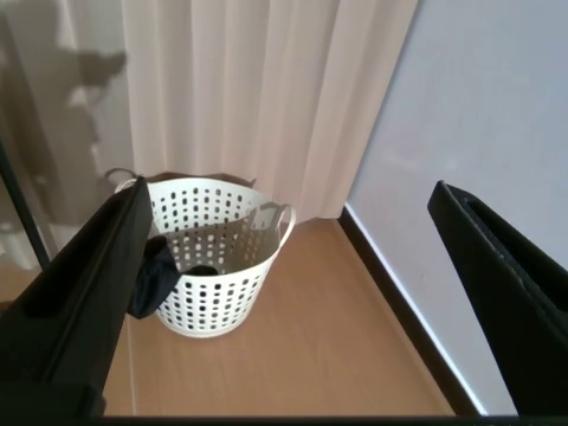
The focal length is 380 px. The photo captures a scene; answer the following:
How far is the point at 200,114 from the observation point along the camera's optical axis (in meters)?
1.04

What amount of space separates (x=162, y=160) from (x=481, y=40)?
87.2 cm

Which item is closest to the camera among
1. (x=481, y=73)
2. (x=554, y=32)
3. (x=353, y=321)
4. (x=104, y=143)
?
(x=554, y=32)

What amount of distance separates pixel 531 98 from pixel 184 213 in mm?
927

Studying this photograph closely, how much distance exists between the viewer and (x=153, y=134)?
3.431 feet

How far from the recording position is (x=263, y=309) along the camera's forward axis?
47.92 inches

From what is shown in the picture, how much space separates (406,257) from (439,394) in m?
0.40

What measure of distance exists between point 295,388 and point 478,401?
480mm

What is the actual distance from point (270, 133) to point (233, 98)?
6.72 inches

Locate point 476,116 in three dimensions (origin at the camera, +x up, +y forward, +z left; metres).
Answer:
(0.226, 0.924, -0.449)

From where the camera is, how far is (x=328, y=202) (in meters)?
1.49

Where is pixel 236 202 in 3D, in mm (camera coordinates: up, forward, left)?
(30, 1172, 149)

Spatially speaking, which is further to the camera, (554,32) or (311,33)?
(311,33)

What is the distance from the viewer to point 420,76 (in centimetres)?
106.7

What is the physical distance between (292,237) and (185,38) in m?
0.82

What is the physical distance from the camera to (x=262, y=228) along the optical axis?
3.798 ft

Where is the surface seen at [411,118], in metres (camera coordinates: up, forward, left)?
(0.270, 1.122, -0.362)

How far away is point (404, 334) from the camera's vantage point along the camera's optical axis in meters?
1.25

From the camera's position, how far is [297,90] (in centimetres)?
110.2

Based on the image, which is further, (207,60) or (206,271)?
(206,271)

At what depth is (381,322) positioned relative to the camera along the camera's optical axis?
4.143 feet

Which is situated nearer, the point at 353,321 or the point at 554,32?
the point at 554,32

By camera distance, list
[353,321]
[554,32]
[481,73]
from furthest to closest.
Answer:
[353,321], [481,73], [554,32]
